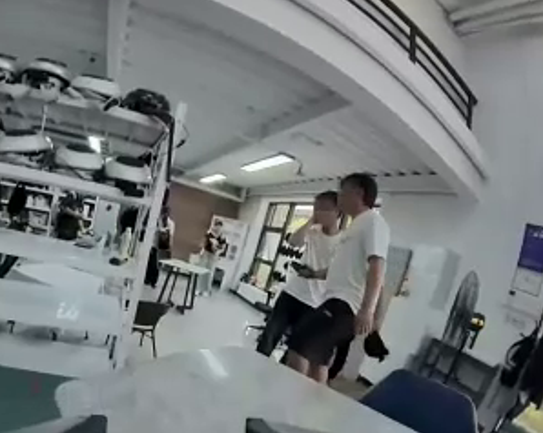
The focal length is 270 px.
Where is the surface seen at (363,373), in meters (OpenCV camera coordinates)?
(1.278, 1.901, 3.218)

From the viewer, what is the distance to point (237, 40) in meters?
2.33

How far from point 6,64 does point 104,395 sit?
1.85m

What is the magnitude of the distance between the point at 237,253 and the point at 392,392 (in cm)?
573.0

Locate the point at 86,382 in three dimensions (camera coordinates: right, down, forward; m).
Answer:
(-0.323, 0.297, 0.355)

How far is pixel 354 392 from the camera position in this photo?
114.37 inches

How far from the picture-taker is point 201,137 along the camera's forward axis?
4657mm

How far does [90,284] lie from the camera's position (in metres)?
2.06

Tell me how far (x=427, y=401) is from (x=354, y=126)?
3.12 m

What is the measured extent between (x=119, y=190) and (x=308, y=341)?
1.42m

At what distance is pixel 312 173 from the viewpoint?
216.67 inches

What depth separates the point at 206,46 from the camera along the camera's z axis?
2.43 meters

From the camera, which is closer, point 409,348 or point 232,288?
point 409,348

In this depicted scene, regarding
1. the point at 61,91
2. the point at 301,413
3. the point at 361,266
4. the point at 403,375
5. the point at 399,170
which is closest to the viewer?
the point at 301,413

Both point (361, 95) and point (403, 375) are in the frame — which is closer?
point (403, 375)

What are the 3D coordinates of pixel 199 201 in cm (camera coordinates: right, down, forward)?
(-160.9, -38.9, 623.6)

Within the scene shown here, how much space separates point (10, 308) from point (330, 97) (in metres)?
3.25

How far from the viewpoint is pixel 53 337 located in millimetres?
1705

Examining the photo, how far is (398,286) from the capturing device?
3441 millimetres

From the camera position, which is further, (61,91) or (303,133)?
(303,133)

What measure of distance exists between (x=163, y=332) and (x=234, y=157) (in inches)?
124.82

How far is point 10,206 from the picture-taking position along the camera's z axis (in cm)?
143.3

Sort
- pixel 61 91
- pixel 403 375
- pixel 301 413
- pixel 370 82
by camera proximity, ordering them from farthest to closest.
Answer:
pixel 370 82, pixel 61 91, pixel 403 375, pixel 301 413
